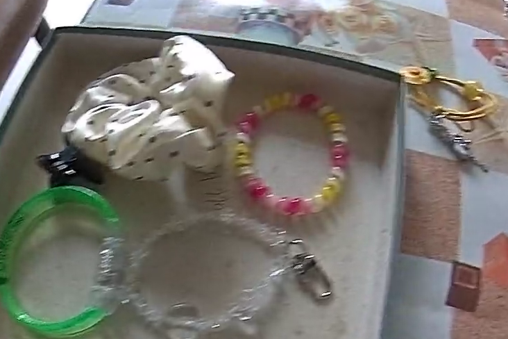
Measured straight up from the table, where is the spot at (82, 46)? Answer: 0.024 metres
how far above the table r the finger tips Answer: 0.079 metres
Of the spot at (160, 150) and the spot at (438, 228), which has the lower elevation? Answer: the spot at (438, 228)
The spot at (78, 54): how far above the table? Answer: 0.019 metres
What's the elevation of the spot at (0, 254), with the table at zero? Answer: 0.016 metres
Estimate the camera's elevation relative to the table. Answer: 0.214 metres
